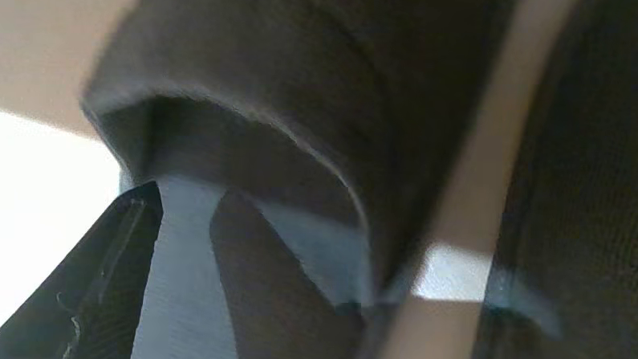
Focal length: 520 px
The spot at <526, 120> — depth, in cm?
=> 12.6 cm
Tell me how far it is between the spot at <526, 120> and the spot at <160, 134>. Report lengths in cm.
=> 9.0 cm
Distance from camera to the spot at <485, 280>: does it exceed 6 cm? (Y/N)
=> Y
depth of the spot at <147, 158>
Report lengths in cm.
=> 13.1 cm
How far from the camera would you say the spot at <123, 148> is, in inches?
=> 4.8 in
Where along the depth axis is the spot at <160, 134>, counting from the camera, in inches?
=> 5.1 in
